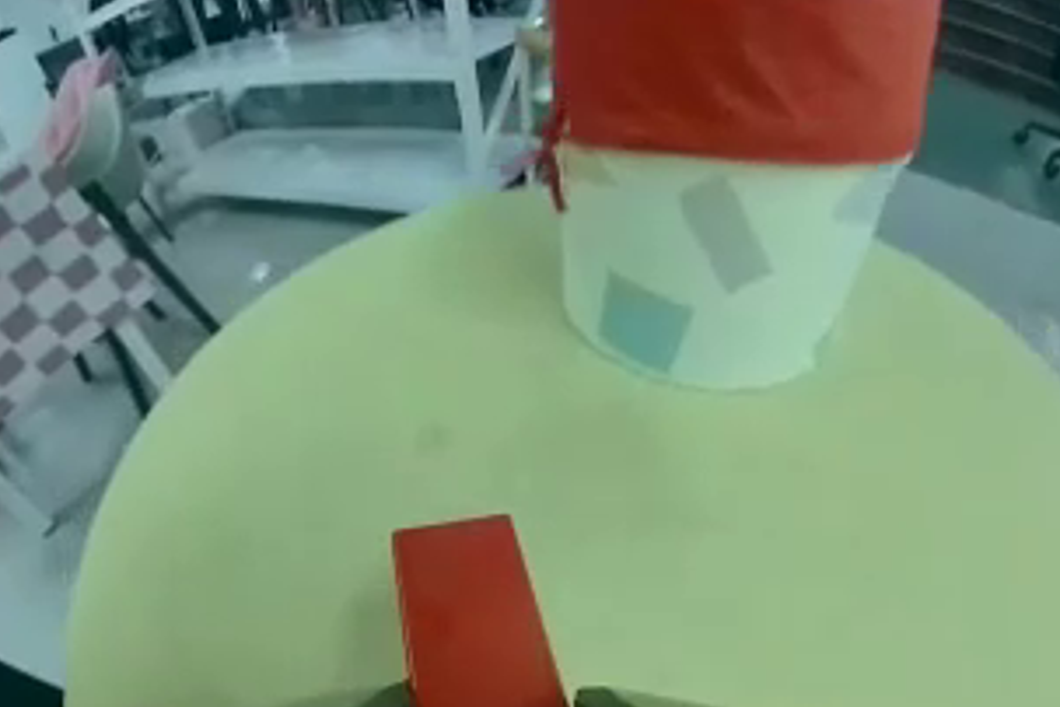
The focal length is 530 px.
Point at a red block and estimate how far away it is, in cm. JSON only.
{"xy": [488, 652], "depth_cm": 12.0}
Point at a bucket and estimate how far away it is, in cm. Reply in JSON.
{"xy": [743, 152], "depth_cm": 16.8}
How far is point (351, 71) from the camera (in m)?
1.280
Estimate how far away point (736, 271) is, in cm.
20.8
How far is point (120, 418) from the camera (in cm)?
138.6
